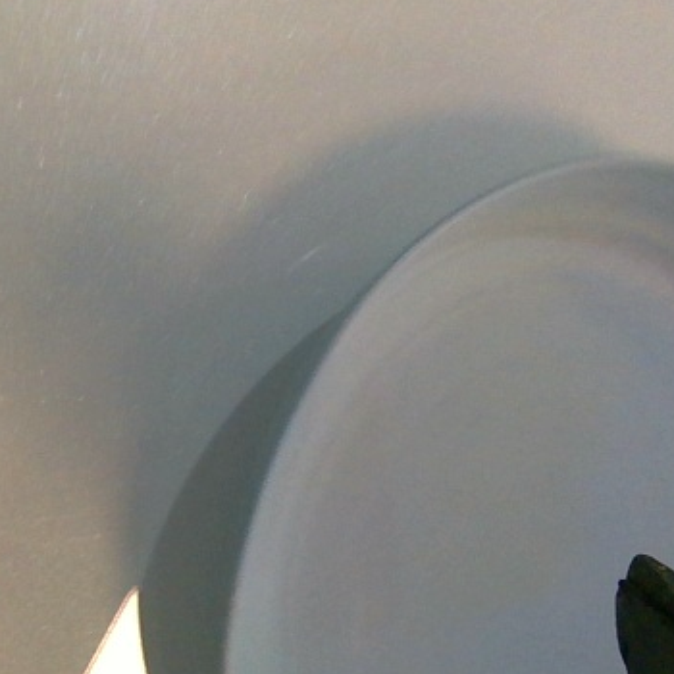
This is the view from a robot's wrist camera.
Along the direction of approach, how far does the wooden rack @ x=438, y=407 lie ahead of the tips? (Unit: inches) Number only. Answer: Not in view.
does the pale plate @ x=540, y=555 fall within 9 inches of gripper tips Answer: Yes.
